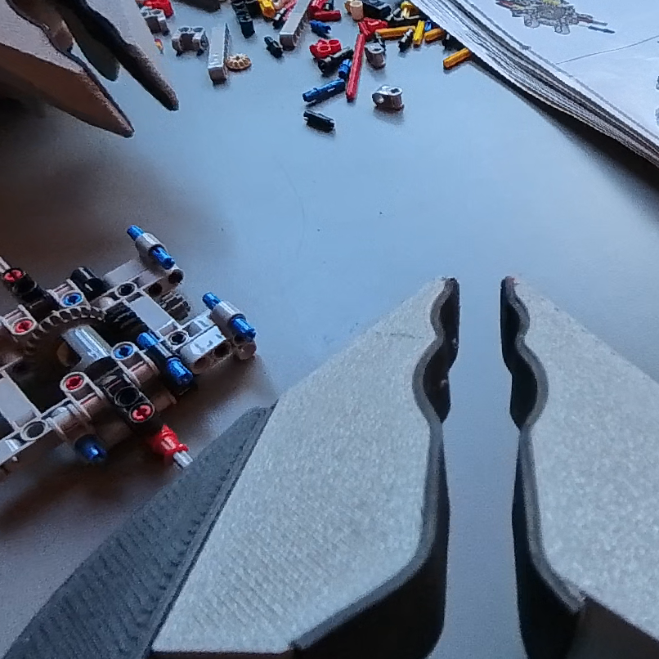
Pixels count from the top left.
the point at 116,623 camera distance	7.2 cm.
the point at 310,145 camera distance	33.0 cm.
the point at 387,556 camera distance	7.3 cm.
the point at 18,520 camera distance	22.3 cm.
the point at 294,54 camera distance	39.1 cm.
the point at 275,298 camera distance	26.5 cm.
